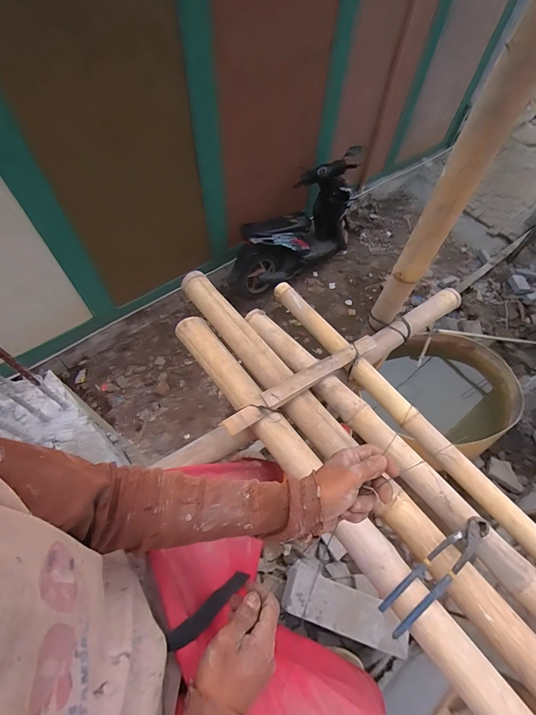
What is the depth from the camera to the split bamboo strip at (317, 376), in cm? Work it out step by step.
Edge pixels: (266, 403), (372, 337)
Actual size across the line of sight ~ 25.4 cm
Size in the image = sqrt((372 - 266)**2 + (403 - 337)**2) = 125 px
Focal length ~ 340 px
Distance = focal length * actual size / size in the image = 340 * 25.4 / 125 = 69.1 cm
